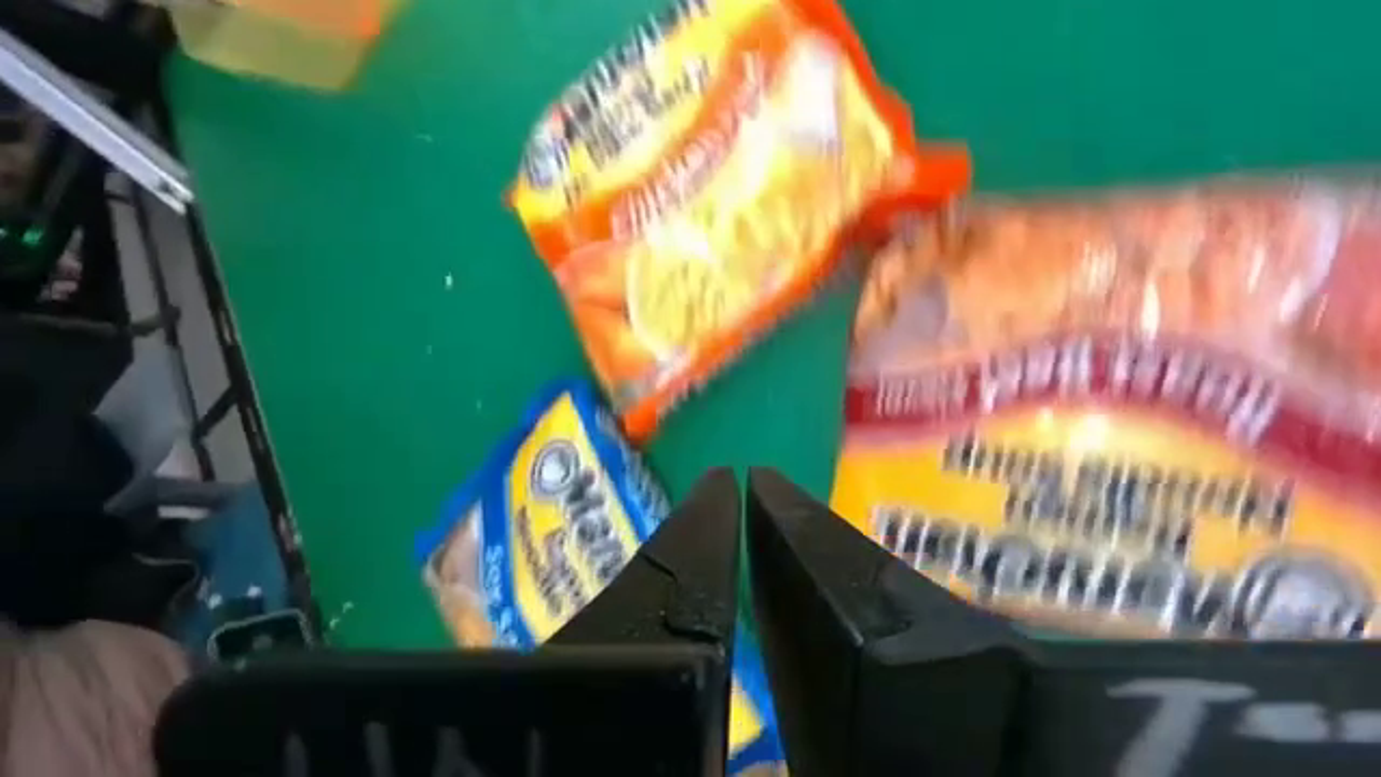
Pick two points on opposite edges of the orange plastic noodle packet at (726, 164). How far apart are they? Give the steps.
Real size ≈ 12.2 cm
Edge pixels: (563, 294), (865, 56)
Size in the image = √((865 - 563)² + (294 - 56)²) = 385 px
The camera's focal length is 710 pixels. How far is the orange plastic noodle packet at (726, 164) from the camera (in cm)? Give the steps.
Depth = focal length · real size / size in the image = 710 · 12.2 / 385 = 22.5 cm
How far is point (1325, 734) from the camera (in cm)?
3.7
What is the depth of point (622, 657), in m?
0.04
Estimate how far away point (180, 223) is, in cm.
49.7
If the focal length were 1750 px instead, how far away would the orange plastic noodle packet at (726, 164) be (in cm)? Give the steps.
Depth = focal length · real size / size in the image = 1750 · 12.2 / 385 = 55.5 cm
